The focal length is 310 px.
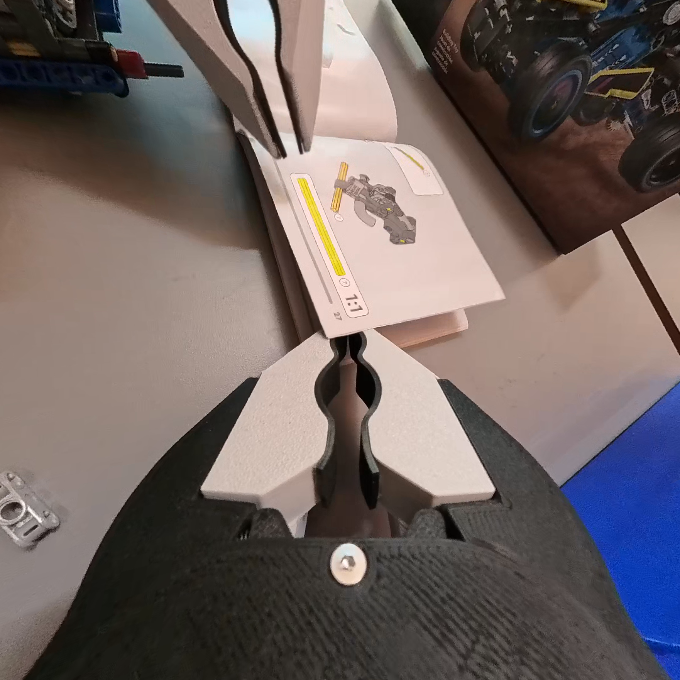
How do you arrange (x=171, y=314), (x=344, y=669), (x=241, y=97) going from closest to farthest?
(x=344, y=669)
(x=241, y=97)
(x=171, y=314)

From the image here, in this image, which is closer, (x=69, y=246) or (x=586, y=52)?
(x=69, y=246)

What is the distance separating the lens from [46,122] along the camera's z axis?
0.456ft

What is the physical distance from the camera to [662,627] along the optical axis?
0.08 metres

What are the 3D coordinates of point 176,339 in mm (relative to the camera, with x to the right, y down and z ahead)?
(-67, 0, 131)

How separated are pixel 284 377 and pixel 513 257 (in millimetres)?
202

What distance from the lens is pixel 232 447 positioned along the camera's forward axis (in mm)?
73

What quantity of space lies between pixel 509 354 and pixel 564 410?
0.170 feet

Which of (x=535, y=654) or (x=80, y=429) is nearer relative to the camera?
(x=535, y=654)

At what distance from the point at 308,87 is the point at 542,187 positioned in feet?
0.65

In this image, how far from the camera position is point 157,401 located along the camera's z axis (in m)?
0.12

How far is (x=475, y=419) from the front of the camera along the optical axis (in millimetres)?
80

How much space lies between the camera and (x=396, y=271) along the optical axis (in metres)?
0.14

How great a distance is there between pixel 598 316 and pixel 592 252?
61mm

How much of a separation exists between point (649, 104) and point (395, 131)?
0.14 metres

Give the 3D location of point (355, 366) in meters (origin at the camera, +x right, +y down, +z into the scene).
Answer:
(0.008, 0.014, 0.154)

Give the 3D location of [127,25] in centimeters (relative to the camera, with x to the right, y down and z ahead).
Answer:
(-10.8, -16.0, 16.7)

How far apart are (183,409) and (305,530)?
70 mm

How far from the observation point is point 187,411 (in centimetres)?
12.4

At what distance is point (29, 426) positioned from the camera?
10.7 cm

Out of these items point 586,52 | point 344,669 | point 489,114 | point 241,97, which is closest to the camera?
point 344,669

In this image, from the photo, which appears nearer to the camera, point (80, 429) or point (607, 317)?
point (80, 429)

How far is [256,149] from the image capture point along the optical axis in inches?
5.99
